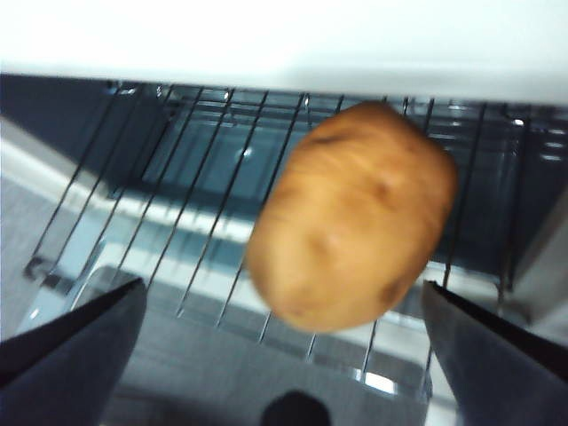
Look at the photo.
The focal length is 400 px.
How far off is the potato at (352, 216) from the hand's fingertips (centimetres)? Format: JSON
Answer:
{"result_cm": 3.4}
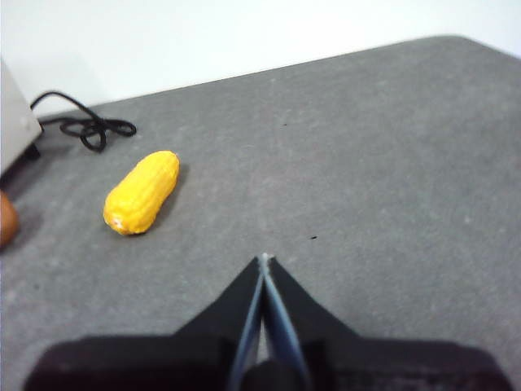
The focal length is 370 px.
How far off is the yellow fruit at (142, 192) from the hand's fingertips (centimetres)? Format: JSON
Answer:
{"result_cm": 25.5}
